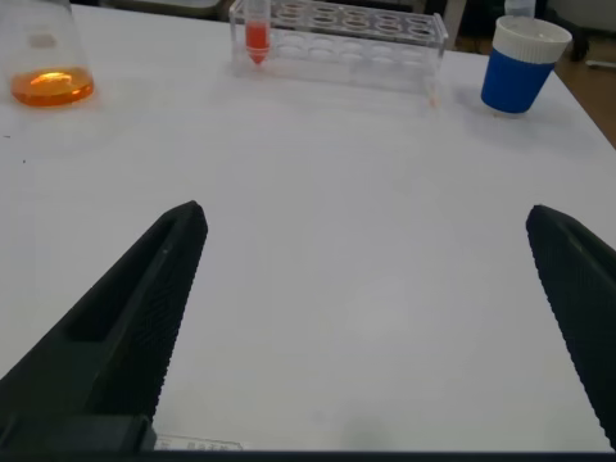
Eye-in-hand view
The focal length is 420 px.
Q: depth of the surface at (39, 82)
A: The camera is 41.3cm from the surface at (39, 82).
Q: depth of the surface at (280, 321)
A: The camera is 26.3cm from the surface at (280, 321).
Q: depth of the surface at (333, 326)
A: The camera is 26.2cm from the surface at (333, 326).
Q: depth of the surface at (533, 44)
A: The camera is 40.4cm from the surface at (533, 44).
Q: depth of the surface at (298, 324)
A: The camera is 26.2cm from the surface at (298, 324).
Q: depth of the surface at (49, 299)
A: The camera is 26.8cm from the surface at (49, 299).
